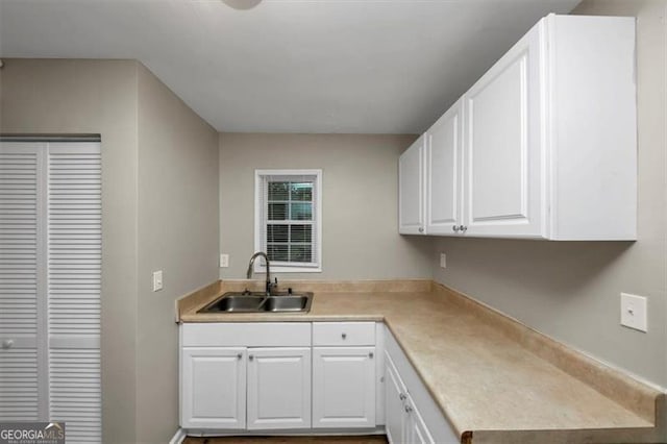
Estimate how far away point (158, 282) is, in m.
1.649
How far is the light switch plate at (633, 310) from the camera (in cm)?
90.5
